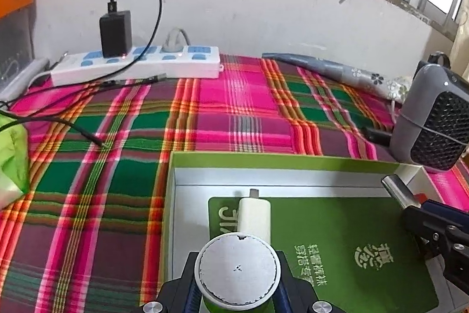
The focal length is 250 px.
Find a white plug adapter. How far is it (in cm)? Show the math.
Location: (255, 214)
Edges: (237, 216), (271, 216)
Size in the image = 271 − 237 = 34 px
Physical size ≈ 2.0 cm
Distance from the camera = focal length × physical size ÷ size in the image = 250 × 2.0 ÷ 34 = 14.7 cm
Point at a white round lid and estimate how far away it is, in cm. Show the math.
Location: (237, 271)
Edges: (201, 293), (278, 258)
Size in the image = √((278 − 201)² + (293 − 258)²) = 85 px
Physical size ≈ 3.3 cm
Distance from the camera = focal length × physical size ÷ size in the image = 250 × 3.3 ÷ 85 = 9.7 cm
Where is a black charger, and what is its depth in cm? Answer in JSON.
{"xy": [116, 34], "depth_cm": 27.0}
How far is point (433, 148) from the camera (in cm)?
22.4
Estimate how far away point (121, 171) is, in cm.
19.6
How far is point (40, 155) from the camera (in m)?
0.196
